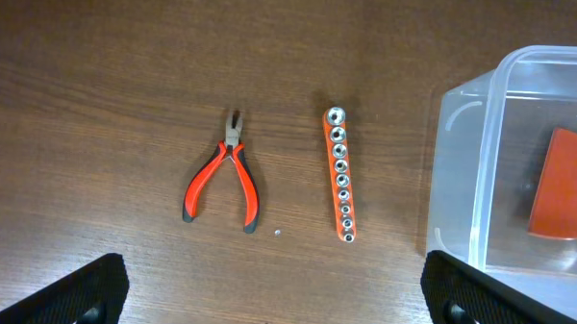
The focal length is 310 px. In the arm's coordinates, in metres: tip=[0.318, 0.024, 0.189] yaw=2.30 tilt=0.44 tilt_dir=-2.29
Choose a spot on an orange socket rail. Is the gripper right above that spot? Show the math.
Orange socket rail: pixel (335, 129)
Where the gripper would land: (287, 189)
Gap right in the picture ~ 0.040 m
Gap up in the picture ~ 0.055 m
Picture right, in the arm's axes = (cos(yaw), sin(yaw)) = (cos(2.30), sin(2.30)) = (-0.666, 0.746)
Picture up, in the arm's axes = (-sin(yaw), cos(yaw)) = (-0.746, -0.666)
Move = gap right * picture right + gap up * picture up = 0.040 * (-0.666, 0.746) + 0.055 * (-0.746, -0.666) = (-0.068, -0.007) m
Goal = tip + move = (0.318, 0.024) + (-0.068, -0.007) = (0.250, 0.017) m
Distance to move = sqrt((-0.068)**2 + (-0.007)**2) = 0.068 m
Lined up (within 0.02 m)? 0.068 >= 0.02, so no
